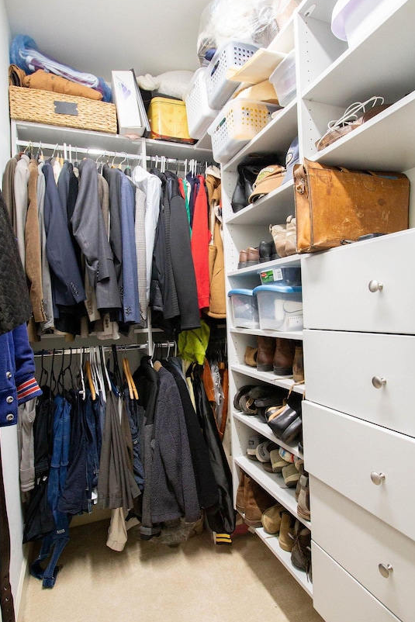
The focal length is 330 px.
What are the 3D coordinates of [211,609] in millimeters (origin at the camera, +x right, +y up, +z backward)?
(16, -1224, -1352)

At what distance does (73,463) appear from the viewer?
1569 millimetres

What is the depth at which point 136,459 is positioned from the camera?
5.36ft

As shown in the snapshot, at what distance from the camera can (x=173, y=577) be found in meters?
1.53

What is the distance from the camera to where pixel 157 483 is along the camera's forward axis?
61.9 inches

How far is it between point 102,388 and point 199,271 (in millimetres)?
783

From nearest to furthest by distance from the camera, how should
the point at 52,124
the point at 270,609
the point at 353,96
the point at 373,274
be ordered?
1. the point at 373,274
2. the point at 353,96
3. the point at 270,609
4. the point at 52,124

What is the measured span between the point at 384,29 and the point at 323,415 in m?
1.03

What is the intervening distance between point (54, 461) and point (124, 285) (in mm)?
891

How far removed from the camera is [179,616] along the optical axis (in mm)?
1329

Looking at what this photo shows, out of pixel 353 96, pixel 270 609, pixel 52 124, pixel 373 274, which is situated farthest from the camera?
pixel 52 124

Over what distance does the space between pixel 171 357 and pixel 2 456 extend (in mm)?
1033

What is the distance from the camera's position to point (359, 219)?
104cm

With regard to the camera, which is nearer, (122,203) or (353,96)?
(353,96)

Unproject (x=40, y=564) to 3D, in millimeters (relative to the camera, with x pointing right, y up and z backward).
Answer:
(-826, -1254, -1635)

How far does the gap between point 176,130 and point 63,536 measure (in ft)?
7.17

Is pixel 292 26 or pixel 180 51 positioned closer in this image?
pixel 292 26

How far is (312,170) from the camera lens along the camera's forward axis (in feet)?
3.30

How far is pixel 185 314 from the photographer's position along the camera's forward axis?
160 centimetres

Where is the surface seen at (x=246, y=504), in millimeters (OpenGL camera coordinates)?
(186, -927, -1579)

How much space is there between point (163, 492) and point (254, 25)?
2.16 meters

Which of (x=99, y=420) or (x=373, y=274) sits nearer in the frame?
(x=373, y=274)

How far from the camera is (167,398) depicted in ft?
5.44
